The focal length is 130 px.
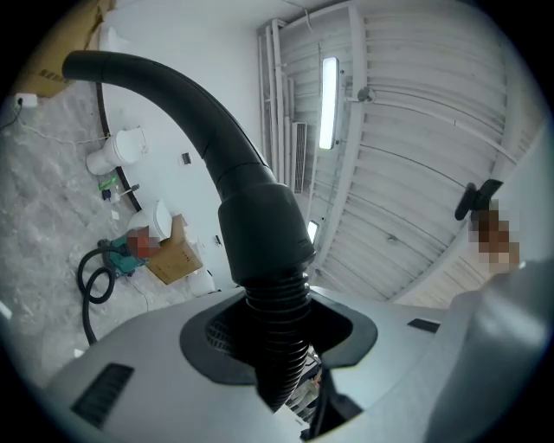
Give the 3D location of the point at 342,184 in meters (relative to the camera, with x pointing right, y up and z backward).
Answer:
(0.941, 0.548, -1.695)

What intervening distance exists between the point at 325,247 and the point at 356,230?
719mm

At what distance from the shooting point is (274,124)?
1.879m

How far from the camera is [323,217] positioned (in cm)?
246.2

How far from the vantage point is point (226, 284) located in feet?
12.066

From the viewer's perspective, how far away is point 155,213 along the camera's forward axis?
1.211 m

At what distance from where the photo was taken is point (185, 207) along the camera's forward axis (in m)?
1.992

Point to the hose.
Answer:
[279, 345]

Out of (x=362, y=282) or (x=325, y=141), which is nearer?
(x=325, y=141)

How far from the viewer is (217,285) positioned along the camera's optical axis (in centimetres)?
344.1

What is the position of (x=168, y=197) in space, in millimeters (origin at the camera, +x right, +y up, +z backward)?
(-1715, 413, -1737)

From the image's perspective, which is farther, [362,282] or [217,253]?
[217,253]

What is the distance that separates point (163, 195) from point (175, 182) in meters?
0.287

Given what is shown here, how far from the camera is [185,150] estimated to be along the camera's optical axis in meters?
1.576

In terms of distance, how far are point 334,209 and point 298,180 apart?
827mm

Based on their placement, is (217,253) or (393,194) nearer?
(393,194)

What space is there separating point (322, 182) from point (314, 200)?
0.408 m

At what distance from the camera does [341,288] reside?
287.1cm
